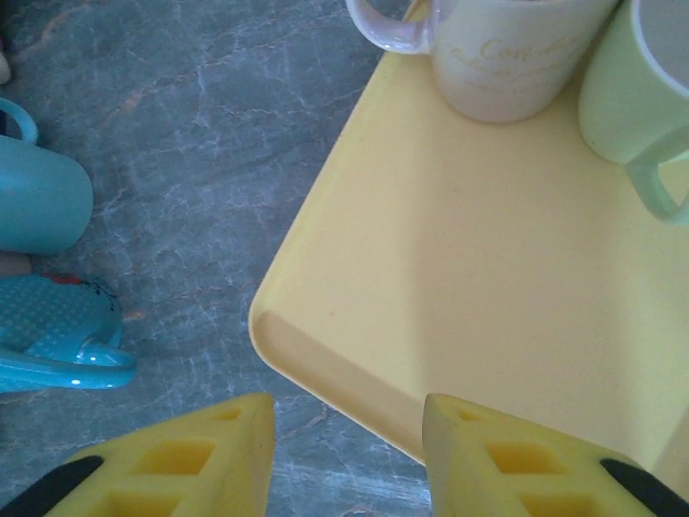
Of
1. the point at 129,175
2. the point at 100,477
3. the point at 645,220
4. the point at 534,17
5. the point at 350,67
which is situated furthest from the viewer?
the point at 129,175

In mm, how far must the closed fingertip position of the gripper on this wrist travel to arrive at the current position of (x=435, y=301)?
180

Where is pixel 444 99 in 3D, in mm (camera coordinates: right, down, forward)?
(62, -101, 274)

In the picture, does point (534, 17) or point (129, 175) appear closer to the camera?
point (534, 17)

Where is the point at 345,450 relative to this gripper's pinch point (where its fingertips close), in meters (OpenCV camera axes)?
(-0.003, 0.092, 0.178)

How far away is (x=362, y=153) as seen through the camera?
0.283m

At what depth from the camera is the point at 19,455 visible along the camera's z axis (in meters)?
0.326

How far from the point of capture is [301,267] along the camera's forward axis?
0.936 ft

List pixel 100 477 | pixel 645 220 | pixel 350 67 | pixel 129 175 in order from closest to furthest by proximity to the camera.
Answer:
1. pixel 100 477
2. pixel 645 220
3. pixel 350 67
4. pixel 129 175

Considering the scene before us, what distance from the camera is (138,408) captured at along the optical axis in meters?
0.307

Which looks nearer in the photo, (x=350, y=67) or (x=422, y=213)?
(x=422, y=213)

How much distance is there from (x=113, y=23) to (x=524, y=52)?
33.1 centimetres

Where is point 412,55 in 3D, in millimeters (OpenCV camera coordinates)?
(43, -134, 280)

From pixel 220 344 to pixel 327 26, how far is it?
239 millimetres

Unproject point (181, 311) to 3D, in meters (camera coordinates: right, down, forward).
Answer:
(-0.122, 0.041, 0.306)

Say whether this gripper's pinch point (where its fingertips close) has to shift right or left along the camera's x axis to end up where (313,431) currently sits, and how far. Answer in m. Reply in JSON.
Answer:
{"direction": "left", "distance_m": 0.024}

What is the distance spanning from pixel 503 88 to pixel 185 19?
10.08 inches

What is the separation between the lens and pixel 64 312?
10.75 inches

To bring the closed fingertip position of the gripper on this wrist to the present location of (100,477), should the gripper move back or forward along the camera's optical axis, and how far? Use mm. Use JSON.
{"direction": "back", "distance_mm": 35}

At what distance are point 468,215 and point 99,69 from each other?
31.7 cm

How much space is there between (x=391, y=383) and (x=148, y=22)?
13.22 inches

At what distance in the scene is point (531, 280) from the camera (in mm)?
253

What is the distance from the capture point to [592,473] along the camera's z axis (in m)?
0.060

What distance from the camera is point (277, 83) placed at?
30.5cm

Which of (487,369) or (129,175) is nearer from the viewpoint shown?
(487,369)

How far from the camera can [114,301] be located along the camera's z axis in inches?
12.38

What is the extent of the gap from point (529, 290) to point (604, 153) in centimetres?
9.0
